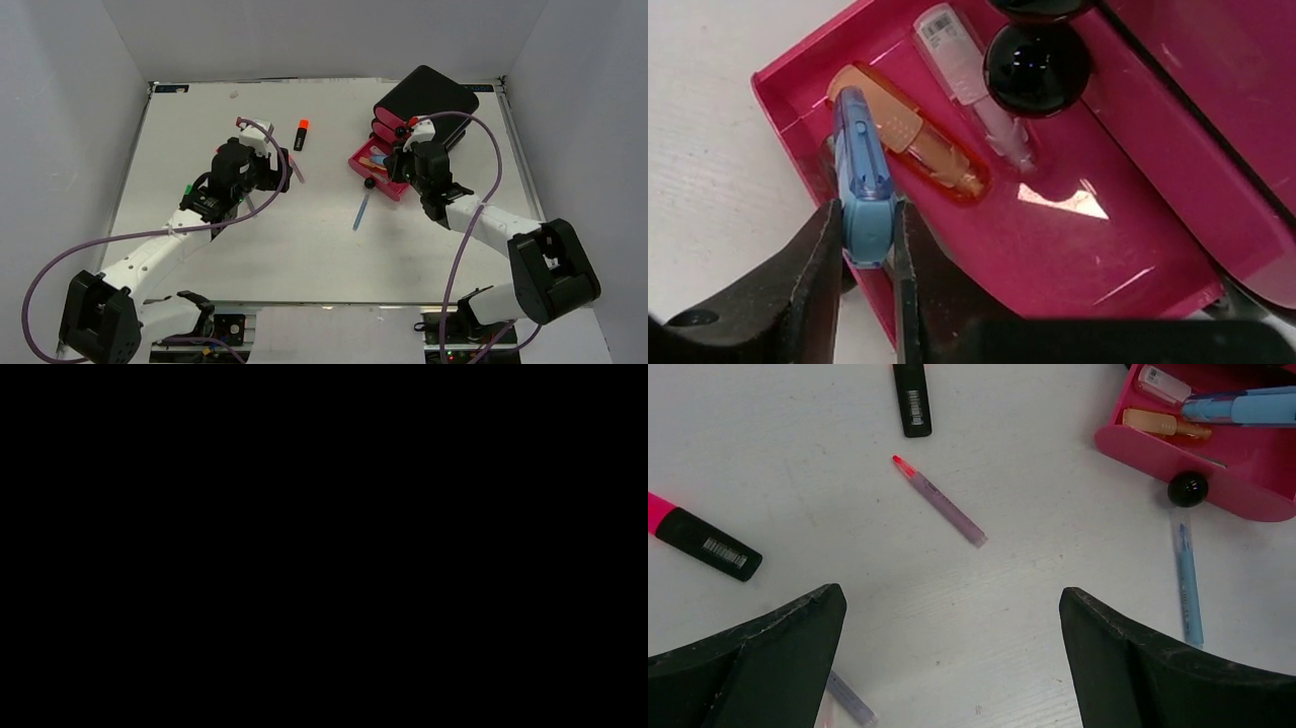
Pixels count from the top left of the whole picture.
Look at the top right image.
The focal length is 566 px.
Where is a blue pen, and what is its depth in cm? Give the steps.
Position in the image: (863, 169)
Edge pixels: (838, 180), (889, 174)
Span in pixels = √((889 - 838)² + (180 - 174)²) = 51 px
Physical span ≈ 1.4 cm
Depth = focal length · physical span / span in pixels = 566 · 1.4 / 51 = 15.5 cm
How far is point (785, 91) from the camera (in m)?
0.261
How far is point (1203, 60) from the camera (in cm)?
10.9
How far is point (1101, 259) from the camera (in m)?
0.226
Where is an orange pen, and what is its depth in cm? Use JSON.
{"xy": [915, 146], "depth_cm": 24.3}
